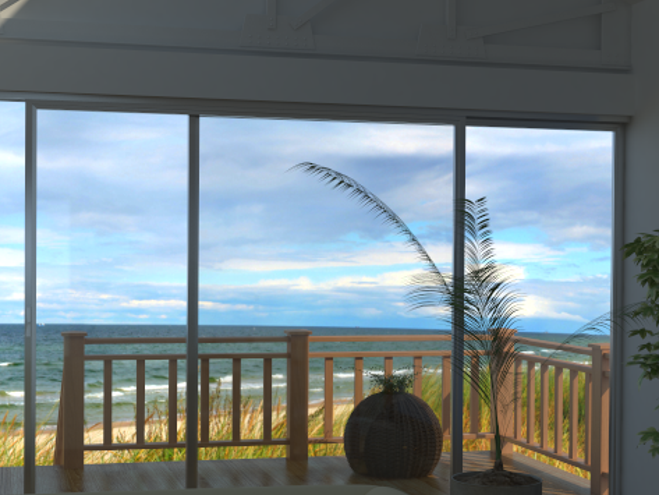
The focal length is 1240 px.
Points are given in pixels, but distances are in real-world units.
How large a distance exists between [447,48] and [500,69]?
0.90 feet

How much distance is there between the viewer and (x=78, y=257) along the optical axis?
550 centimetres

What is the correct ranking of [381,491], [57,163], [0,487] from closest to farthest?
[381,491]
[57,163]
[0,487]

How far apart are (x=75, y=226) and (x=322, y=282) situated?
1164 millimetres

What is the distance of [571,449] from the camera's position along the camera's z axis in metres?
6.18

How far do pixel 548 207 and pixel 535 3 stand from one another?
1.00 metres

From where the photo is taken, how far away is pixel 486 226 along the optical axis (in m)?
5.46

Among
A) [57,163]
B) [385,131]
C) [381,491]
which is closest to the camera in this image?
[381,491]

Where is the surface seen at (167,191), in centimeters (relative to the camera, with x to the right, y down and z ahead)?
(-73, -25, 561)

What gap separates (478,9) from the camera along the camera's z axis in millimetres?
6036

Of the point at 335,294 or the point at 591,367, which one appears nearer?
the point at 335,294

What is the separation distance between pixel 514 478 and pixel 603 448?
51.5 inches

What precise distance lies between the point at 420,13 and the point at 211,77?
1.09 m

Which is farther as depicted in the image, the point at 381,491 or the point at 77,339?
the point at 77,339

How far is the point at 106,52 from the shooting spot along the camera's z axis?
5475 mm

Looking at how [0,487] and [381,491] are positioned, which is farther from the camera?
[0,487]

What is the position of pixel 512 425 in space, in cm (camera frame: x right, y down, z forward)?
(90, 88, 609)

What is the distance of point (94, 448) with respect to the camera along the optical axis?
552cm

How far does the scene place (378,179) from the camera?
5.87m

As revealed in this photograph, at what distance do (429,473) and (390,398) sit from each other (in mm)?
417

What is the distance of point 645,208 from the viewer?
19.7 ft

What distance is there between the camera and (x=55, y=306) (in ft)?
18.0

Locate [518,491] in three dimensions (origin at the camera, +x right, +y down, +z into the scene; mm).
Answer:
(767, 988, 4987)
